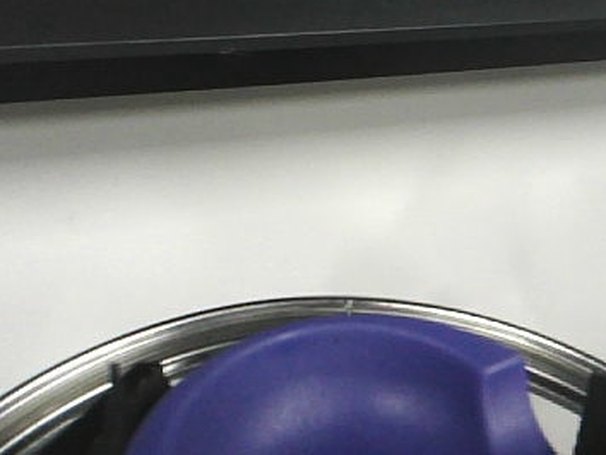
1. Let me know the depth of the surface at 396,419.
4 inches
2. Depth estimate for the surface at 545,223, please.
20 inches
3. What's the camera's distance to the surface at 392,433?
4 inches
